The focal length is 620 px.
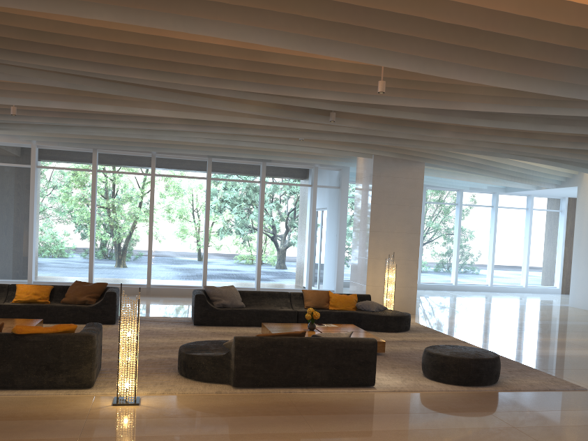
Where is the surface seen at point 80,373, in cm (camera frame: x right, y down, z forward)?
(-223, 160, 641)

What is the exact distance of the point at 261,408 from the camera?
20.0ft

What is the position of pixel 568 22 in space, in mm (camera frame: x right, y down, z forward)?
(2548, -1832, 5848)

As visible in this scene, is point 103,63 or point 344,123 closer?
point 103,63

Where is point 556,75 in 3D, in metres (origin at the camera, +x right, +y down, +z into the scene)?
(2.87, -1.58, 6.85)

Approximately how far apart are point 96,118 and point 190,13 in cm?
632

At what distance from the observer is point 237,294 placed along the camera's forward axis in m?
11.6

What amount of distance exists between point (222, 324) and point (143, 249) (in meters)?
5.35

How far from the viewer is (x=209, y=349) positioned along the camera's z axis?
736 centimetres

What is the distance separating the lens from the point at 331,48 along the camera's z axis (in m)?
6.14

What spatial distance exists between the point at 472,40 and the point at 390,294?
7597 mm

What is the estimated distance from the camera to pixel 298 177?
16.4 metres

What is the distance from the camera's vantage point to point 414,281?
14244 mm

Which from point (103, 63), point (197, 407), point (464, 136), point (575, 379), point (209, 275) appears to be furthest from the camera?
point (209, 275)

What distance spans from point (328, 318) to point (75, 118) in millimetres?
5828

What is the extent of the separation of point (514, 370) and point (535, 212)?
49.5ft

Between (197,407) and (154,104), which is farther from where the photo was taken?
(154,104)

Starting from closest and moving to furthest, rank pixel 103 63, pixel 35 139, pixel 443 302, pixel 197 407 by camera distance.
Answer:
pixel 197 407
pixel 103 63
pixel 35 139
pixel 443 302

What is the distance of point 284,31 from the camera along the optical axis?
225 inches

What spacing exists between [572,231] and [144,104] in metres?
17.7

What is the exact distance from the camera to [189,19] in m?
5.66

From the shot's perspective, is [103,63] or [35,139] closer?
[103,63]

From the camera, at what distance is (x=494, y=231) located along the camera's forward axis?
21.6 metres
